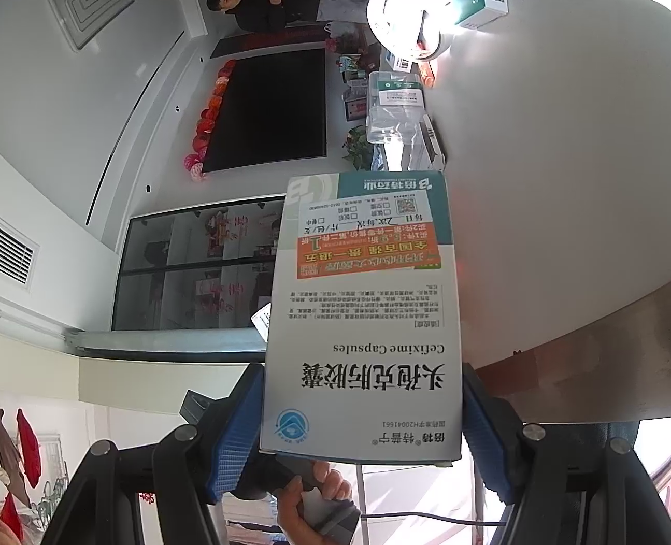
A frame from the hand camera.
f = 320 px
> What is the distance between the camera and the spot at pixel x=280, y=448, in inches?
Around 3.8 in.
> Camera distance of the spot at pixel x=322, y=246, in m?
The spot at pixel x=322, y=246 sits about 0.122 m away.
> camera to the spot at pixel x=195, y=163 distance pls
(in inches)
Roughly 95.4 in from the viewpoint.
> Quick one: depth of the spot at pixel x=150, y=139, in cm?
It's about 233.1 cm away.
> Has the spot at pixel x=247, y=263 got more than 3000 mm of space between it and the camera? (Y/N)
N
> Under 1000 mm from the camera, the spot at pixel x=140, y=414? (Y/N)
N
